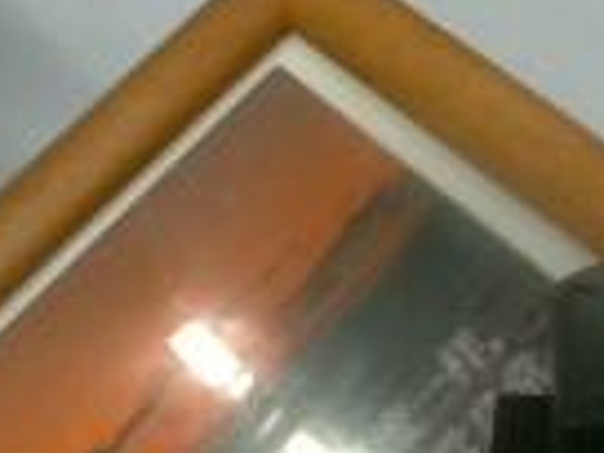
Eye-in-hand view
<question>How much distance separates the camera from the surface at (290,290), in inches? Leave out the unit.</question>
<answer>5.7</answer>
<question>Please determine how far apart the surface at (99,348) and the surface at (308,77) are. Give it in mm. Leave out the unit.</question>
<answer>52</answer>
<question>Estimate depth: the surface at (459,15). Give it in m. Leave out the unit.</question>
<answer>0.246</answer>
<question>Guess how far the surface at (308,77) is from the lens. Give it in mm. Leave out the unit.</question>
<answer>160</answer>
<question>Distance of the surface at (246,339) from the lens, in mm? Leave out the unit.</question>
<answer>143</answer>
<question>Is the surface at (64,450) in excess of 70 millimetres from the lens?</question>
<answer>Yes.</answer>
